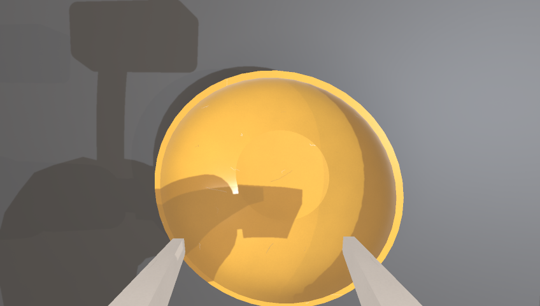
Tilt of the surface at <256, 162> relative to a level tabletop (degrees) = 0
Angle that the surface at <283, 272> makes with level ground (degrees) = 56
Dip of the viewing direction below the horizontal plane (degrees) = 73
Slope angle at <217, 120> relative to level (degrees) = 44
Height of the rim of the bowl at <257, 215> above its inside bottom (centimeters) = 4.4
